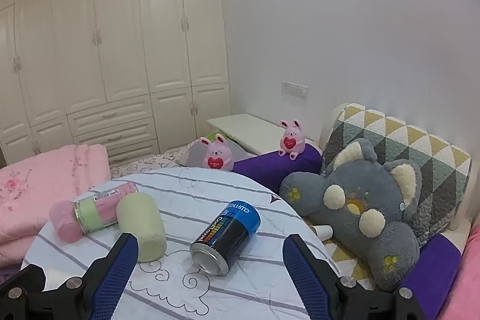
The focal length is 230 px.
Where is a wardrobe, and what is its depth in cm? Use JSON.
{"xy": [104, 36], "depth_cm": 150.7}
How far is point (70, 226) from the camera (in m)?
0.362
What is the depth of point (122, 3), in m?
1.418
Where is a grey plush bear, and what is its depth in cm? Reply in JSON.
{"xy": [367, 201], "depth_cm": 61.5}
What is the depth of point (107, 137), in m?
1.905
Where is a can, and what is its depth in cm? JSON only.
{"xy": [232, 227], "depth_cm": 31.4}
